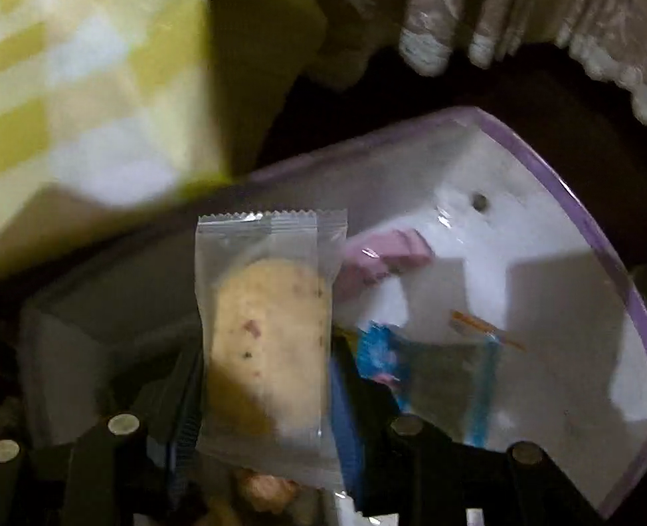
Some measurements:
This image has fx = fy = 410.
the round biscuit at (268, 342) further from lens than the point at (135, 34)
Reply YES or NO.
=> NO
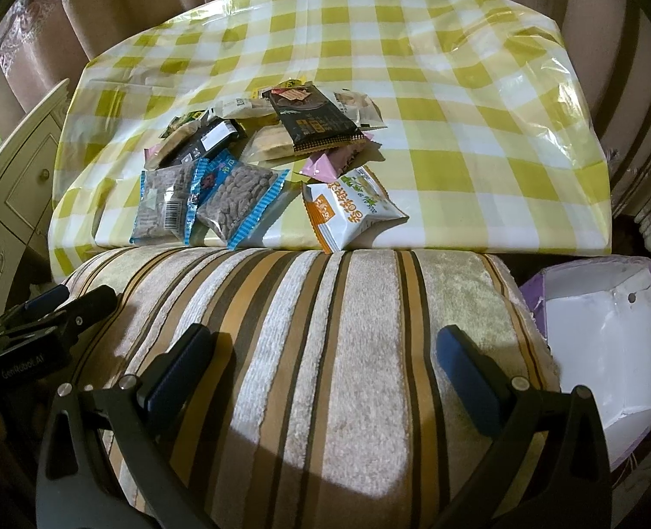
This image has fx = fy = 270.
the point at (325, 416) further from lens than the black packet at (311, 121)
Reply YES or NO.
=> NO
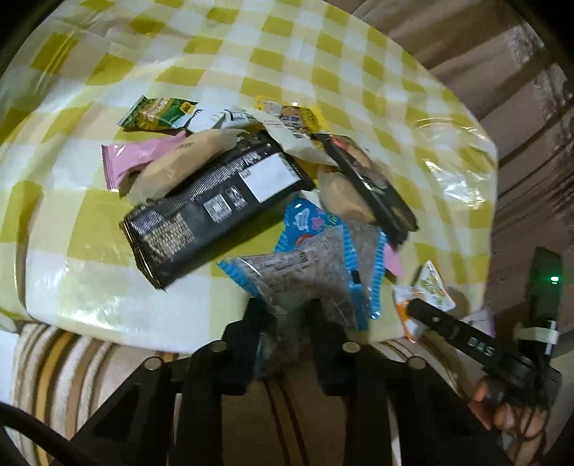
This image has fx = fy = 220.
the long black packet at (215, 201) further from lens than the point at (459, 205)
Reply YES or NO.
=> NO
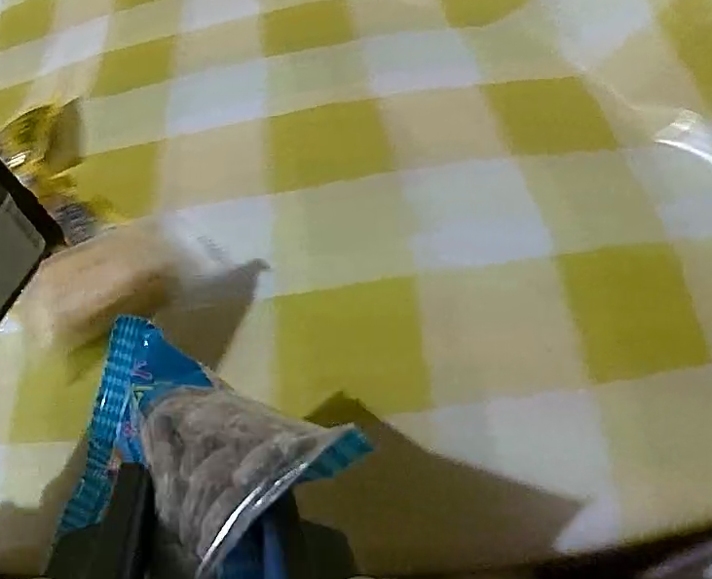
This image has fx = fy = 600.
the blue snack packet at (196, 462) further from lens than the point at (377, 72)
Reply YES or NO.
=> NO
